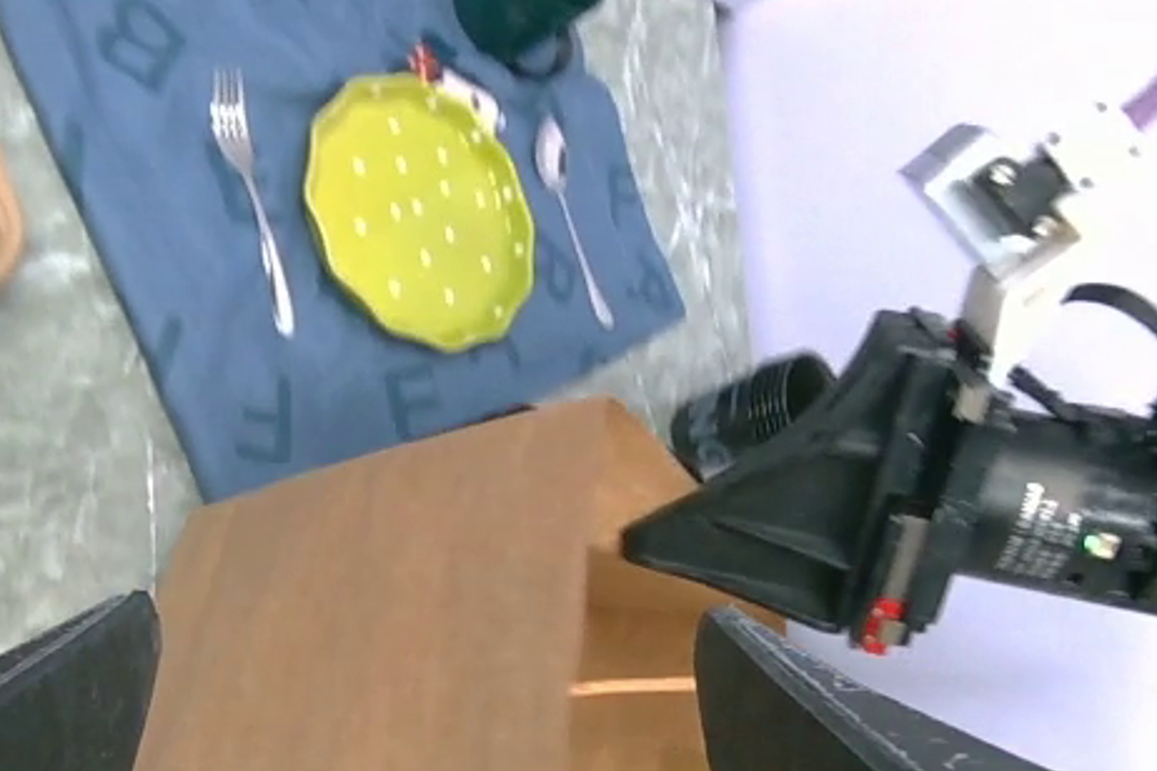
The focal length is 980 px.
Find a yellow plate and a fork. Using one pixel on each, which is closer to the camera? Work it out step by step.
Yellow plate: pixel (411, 191), depth: about 69.4 cm
Fork: pixel (229, 116), depth: about 61.4 cm
Depths: 61.4 < 69.4
Answer: fork
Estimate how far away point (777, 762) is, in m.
0.113
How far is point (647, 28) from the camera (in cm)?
91.5
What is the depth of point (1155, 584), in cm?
29.3
